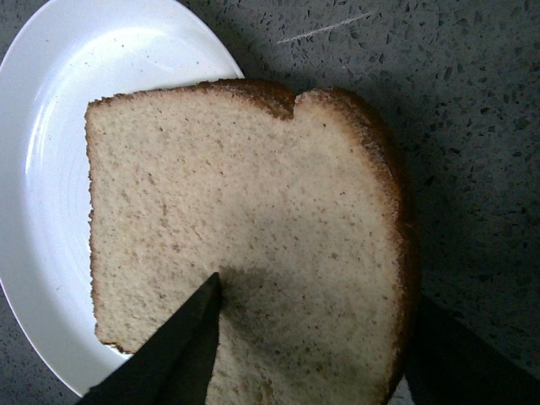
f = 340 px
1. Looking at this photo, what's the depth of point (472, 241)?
Estimated at 9.8 centimeters.
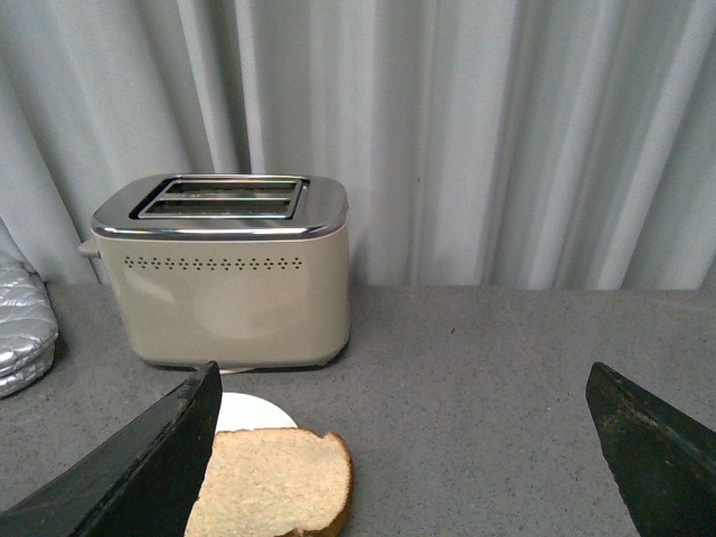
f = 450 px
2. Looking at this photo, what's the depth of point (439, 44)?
Estimated at 54.9 centimeters.
